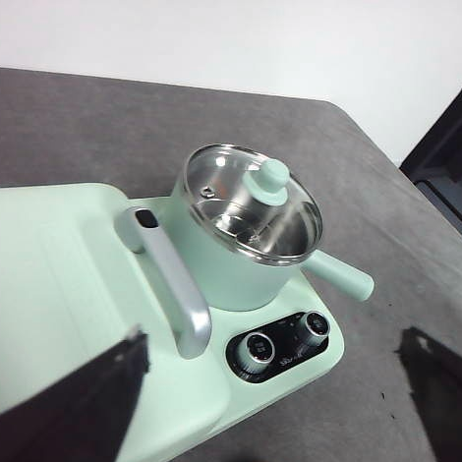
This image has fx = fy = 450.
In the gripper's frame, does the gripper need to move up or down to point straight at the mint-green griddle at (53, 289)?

It's down in the gripper's frame.

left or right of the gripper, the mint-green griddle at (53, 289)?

Left for the mint-green griddle at (53, 289).

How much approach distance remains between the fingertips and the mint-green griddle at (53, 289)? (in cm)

Looks like 20.0 centimeters.

